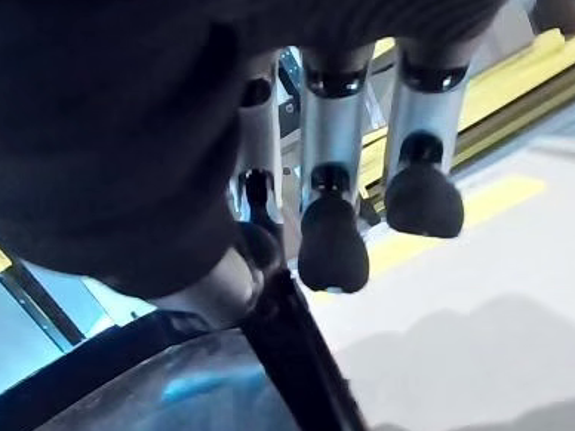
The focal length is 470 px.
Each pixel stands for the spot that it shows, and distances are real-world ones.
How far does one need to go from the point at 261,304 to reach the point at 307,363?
1.7cm

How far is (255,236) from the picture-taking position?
105mm

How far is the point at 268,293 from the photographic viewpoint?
0.106 m

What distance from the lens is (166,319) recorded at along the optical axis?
0.587 feet

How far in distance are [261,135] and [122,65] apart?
68 mm

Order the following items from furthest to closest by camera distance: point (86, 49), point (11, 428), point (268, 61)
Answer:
point (11, 428) > point (268, 61) > point (86, 49)

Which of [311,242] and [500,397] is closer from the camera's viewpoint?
[311,242]

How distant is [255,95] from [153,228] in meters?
0.058

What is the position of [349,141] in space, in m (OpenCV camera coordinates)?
(0.016, -0.019, 0.128)

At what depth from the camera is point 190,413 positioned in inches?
5.91

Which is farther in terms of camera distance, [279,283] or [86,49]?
[279,283]

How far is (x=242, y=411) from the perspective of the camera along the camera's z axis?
0.142 metres

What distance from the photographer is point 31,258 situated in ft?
0.231

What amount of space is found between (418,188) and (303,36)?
0.168 feet

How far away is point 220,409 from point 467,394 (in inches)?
3.26

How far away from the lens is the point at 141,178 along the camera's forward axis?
6.4 cm

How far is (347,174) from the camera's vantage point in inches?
5.21

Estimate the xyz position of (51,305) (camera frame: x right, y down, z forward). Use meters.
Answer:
(-0.423, 0.162, 0.801)

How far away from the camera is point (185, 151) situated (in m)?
0.066

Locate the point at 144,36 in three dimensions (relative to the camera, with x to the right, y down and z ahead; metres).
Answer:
(-0.017, -0.021, 0.056)

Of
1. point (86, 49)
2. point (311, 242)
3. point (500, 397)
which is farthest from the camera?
point (500, 397)

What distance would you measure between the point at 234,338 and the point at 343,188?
69mm
